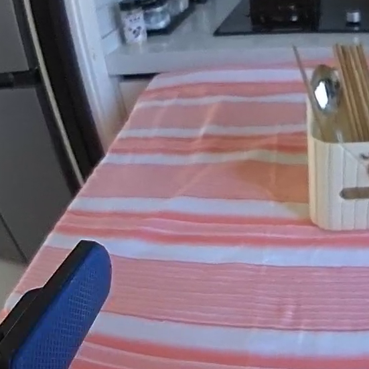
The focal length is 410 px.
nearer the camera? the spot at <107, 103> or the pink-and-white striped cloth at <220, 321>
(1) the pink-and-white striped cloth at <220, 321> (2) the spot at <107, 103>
1

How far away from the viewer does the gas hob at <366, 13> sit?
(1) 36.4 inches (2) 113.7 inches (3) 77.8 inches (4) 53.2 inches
1

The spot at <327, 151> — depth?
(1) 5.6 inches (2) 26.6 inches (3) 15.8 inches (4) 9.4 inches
3

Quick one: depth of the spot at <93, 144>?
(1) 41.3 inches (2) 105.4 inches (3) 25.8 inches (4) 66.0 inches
1

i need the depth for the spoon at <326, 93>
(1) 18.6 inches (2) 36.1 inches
1

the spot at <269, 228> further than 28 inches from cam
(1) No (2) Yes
1

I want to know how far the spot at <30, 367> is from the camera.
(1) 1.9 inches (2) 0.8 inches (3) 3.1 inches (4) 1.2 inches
3

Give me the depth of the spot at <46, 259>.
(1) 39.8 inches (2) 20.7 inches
2

